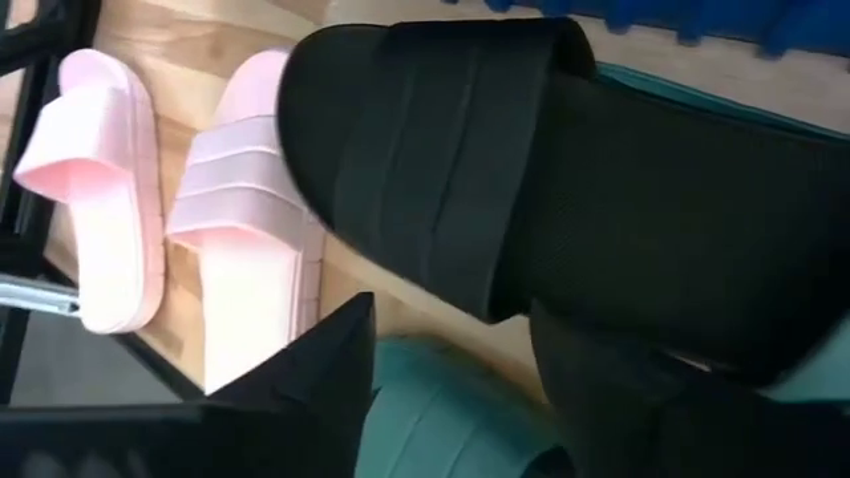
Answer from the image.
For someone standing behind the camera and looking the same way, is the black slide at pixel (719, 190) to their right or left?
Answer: right
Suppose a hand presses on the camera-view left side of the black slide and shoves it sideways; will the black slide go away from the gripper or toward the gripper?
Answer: away from the gripper
